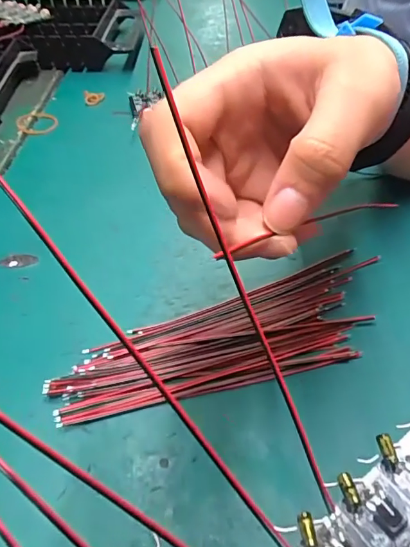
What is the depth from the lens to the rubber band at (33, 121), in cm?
37.0
